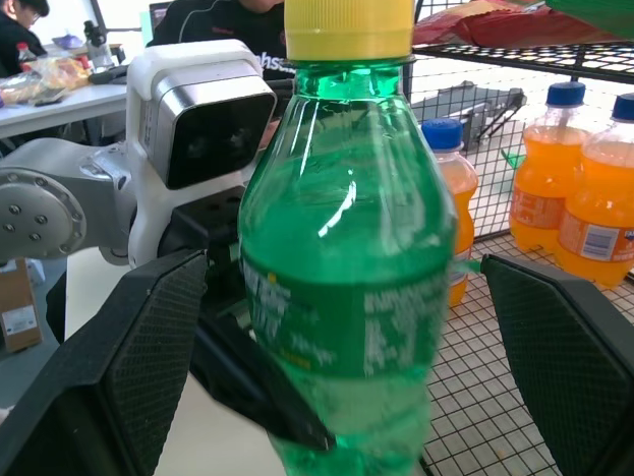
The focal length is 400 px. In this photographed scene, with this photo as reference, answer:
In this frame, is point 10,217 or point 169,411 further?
point 10,217

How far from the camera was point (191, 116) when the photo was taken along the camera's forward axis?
123mm

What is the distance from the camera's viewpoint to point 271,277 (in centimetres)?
10.2

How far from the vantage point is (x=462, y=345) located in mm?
304

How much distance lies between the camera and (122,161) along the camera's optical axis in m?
0.203

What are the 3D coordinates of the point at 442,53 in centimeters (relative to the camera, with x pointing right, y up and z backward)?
(8.1, 12.0, -25.9)

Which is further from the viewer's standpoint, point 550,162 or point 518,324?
point 550,162

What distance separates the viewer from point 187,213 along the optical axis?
15.6 centimetres

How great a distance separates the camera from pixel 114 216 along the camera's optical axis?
0.679 feet

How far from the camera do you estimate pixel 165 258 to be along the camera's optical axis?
0.089 meters

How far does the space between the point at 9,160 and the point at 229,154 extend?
0.139 m

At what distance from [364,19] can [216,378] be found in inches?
3.93

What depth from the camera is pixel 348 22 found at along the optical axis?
0.076 m

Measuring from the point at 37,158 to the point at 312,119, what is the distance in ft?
0.594

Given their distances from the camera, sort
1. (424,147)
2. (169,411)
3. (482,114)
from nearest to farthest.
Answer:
(169,411) < (424,147) < (482,114)

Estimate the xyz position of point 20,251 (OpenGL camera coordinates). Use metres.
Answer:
(-0.158, -0.007, -0.209)

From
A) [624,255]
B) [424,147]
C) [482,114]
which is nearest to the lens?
[424,147]

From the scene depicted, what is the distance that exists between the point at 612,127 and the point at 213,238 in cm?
31.4

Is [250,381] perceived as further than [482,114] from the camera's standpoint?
No

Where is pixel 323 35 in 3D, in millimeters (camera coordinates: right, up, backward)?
(1, 40, -78)

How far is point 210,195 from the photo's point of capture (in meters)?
0.169

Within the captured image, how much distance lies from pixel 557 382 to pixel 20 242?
9.50 inches

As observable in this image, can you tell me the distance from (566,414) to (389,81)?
2.98 inches
